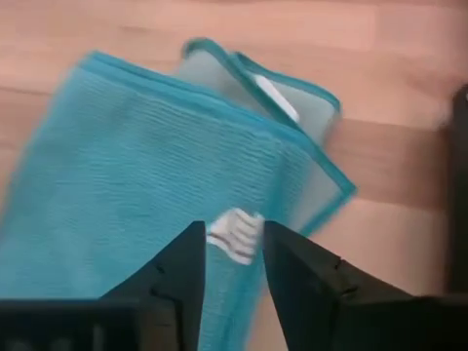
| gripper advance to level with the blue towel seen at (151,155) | 5.9 cm. |
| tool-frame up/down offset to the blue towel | Up by 0.9 cm. |
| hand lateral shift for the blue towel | Left by 3.8 cm. |
